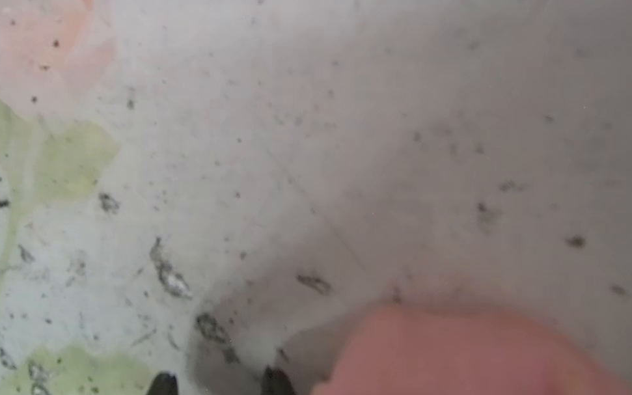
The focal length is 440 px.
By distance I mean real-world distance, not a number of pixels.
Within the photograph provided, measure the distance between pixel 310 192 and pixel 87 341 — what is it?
0.225 feet

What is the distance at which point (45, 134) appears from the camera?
0.320ft

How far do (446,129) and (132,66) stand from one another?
6.7 cm

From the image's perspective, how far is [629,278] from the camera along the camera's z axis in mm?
91

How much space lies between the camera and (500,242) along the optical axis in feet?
0.301

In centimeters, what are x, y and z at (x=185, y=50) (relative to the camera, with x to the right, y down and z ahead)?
(-2.9, -3.0, 9.0)

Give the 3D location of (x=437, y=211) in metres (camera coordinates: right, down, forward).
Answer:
(0.022, 0.002, 0.092)

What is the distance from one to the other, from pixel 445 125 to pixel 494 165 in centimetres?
1.1

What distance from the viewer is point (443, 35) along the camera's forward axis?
0.085 meters

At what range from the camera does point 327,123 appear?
0.297ft

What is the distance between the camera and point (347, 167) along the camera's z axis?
9.2cm

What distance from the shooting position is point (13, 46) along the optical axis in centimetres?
9.4

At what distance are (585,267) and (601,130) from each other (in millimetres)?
23

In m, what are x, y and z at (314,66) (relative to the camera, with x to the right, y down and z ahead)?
(-0.001, -0.025, 0.088)

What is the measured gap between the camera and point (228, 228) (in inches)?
3.82

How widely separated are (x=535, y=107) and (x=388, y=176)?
0.027 m

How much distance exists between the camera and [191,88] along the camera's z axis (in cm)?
9.2

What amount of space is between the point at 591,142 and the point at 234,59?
6.5cm
